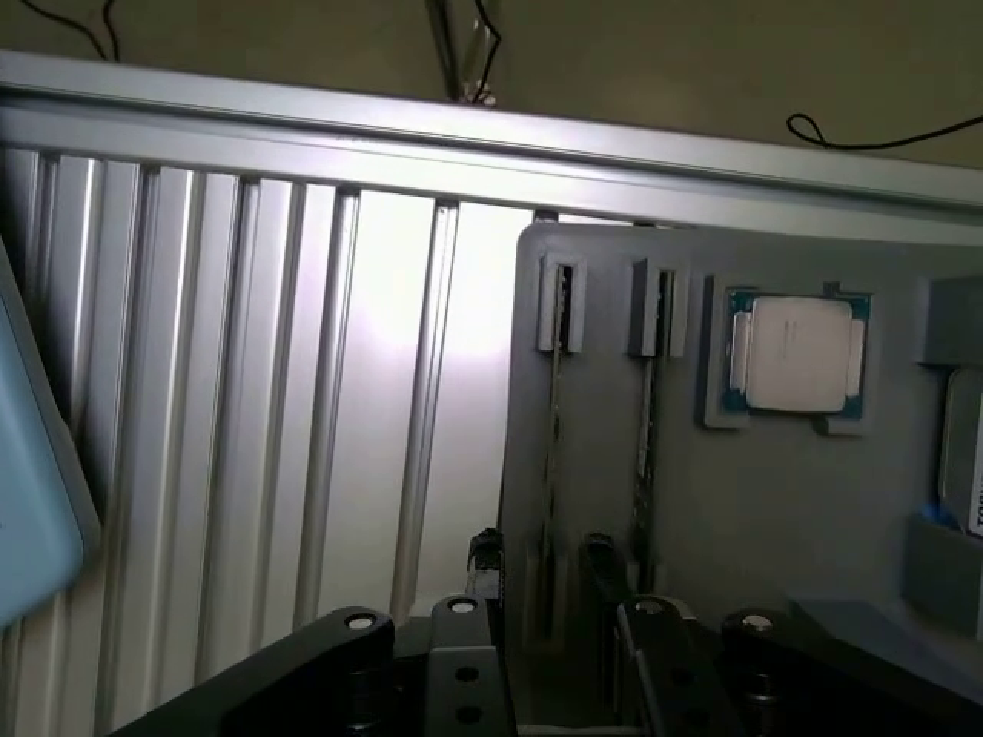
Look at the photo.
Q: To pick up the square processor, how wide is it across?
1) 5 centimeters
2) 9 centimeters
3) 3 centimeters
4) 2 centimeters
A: 1) 5 centimeters
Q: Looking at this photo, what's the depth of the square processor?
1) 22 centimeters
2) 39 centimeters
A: 1) 22 centimeters
